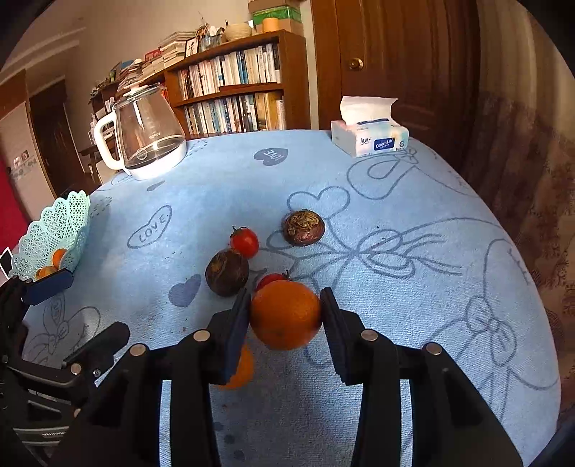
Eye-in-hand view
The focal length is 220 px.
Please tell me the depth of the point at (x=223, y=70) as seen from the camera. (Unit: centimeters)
90.2
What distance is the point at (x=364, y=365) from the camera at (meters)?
0.067
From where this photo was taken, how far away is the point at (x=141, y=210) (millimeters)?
288
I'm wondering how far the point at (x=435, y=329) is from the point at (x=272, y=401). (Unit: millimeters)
132
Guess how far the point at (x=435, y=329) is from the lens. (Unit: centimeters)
13.3
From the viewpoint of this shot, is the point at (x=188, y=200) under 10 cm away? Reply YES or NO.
NO
